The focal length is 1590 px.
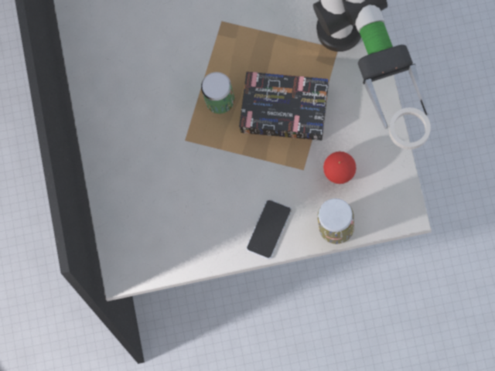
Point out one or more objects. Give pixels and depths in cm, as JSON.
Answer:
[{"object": "phone", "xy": [268, 229], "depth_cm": 387.0}]

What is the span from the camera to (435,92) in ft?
15.786

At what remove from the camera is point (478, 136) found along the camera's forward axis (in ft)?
15.623

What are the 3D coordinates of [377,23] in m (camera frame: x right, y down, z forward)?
(0.311, -0.387, 3.791)

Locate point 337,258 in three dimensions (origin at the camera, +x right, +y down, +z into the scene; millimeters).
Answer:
(266, 216, 4692)

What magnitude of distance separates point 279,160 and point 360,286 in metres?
0.860

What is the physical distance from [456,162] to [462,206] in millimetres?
138

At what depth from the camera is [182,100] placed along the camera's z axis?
3989 millimetres

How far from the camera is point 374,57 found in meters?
3.770

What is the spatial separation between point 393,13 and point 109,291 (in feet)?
4.973

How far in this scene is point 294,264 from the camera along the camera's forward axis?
4.697 meters

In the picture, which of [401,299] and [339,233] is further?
[401,299]

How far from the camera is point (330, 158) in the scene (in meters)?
3.847

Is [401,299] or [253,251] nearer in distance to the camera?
[253,251]

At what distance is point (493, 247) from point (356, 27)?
3.315ft

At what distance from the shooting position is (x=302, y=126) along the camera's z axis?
388.9cm

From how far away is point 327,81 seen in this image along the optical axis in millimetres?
3916

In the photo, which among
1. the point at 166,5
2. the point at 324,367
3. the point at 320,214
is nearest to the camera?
the point at 320,214
